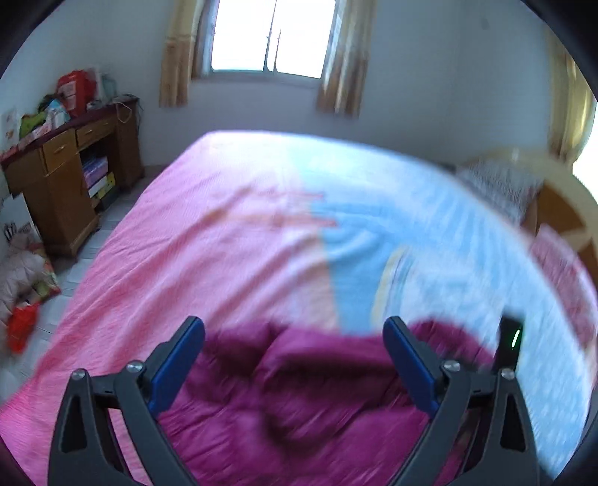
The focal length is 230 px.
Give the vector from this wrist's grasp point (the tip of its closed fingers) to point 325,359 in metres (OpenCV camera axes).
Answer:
(0.031, 0.060, 0.060)

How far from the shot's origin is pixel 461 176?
3.451 ft

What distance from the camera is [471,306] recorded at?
1.011ft

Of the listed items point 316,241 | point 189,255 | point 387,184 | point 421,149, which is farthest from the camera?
point 421,149

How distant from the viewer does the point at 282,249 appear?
35.2 centimetres

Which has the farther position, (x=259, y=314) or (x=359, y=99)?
(x=359, y=99)

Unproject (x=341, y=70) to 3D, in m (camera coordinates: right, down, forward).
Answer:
(0.374, -1.392, 1.281)

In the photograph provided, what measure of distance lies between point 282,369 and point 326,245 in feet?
0.766

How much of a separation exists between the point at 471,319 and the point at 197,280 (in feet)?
1.419

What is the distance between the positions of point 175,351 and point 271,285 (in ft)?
0.732

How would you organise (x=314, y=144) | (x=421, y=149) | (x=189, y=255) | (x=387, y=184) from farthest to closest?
(x=421, y=149) > (x=314, y=144) > (x=387, y=184) > (x=189, y=255)

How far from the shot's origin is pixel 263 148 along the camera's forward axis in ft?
2.465

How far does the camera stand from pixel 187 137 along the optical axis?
5.279ft

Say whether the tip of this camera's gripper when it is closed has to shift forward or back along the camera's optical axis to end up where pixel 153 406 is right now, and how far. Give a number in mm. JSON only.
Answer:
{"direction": "back", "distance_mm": 75}

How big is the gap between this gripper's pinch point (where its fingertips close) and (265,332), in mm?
108

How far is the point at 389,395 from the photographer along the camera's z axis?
182 millimetres

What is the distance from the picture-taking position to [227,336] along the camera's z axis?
0.211 m

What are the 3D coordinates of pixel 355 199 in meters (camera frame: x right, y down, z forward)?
(0.156, -0.137, 0.534)

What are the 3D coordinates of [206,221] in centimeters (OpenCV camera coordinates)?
(-14.7, -5.8, 37.2)

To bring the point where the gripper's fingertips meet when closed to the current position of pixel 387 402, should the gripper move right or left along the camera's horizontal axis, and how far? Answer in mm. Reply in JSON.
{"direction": "right", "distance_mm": 96}

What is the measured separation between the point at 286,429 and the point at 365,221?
40.5cm

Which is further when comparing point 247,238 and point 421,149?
point 421,149

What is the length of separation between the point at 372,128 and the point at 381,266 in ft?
5.881

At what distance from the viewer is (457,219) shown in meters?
0.581

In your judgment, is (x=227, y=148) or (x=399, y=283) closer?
(x=399, y=283)

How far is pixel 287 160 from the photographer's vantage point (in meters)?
0.677

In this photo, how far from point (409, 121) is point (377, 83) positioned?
0.452 metres
